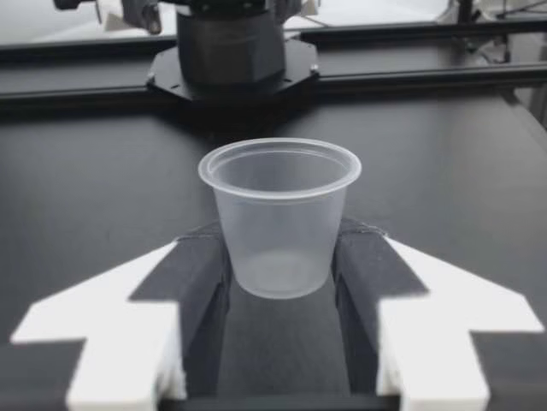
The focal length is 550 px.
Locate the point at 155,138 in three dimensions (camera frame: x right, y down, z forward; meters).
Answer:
(-0.138, -0.066, 0.557)

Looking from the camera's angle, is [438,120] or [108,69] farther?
[108,69]

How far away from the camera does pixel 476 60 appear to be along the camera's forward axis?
672mm

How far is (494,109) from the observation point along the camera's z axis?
56.5cm

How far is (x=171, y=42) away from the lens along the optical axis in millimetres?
751

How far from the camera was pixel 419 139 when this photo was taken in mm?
523

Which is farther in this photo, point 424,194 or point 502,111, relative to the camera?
point 502,111

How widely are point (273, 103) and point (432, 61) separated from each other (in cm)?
21.6

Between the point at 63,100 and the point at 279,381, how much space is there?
17.73 inches

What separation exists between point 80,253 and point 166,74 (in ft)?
0.919

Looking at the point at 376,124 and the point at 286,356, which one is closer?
the point at 286,356

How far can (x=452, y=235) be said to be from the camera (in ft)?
1.329

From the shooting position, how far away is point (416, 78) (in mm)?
613

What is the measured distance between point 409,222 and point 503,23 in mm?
448

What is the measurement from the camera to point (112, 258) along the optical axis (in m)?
0.409

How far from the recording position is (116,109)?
2.029 feet

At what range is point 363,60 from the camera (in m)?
0.690

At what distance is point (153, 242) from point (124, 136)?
0.185 meters

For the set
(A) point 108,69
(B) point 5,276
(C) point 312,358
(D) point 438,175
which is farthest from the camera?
(A) point 108,69

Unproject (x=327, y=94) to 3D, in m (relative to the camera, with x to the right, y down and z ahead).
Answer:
(0.042, -0.123, 0.619)

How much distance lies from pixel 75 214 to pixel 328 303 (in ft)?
0.767

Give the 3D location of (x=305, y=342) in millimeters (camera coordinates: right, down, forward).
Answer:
(9, 86, 335)

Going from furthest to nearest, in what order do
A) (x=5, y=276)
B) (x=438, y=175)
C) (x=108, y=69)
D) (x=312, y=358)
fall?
1. (x=108, y=69)
2. (x=438, y=175)
3. (x=5, y=276)
4. (x=312, y=358)
